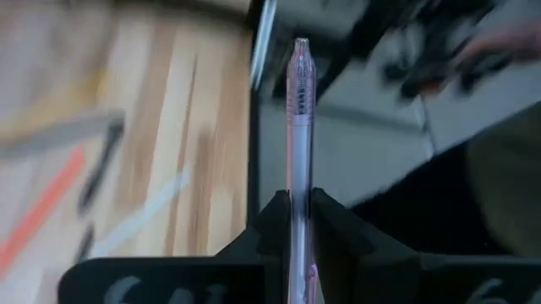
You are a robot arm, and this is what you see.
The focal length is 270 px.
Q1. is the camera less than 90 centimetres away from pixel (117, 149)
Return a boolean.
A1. true

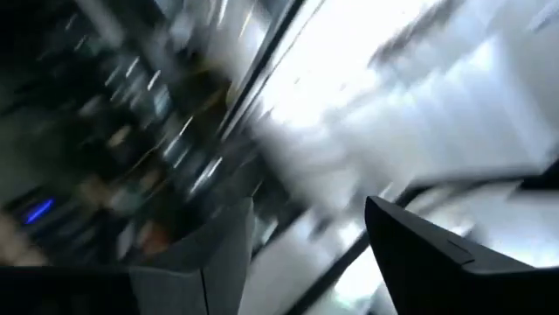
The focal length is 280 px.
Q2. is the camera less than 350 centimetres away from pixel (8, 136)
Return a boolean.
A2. true

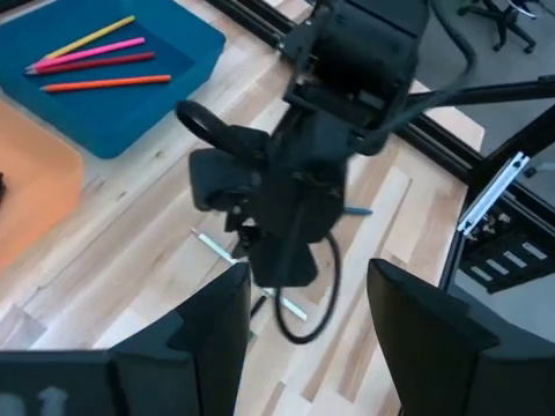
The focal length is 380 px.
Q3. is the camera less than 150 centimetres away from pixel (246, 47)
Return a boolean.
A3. true

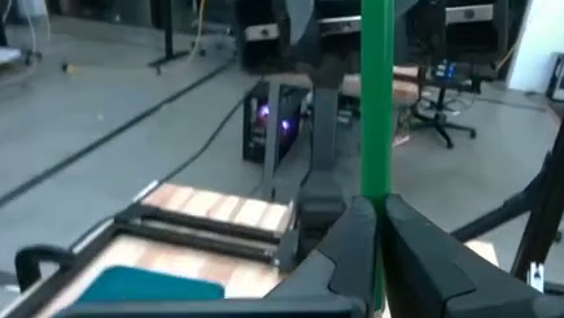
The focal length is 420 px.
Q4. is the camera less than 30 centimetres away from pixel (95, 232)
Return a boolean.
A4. false

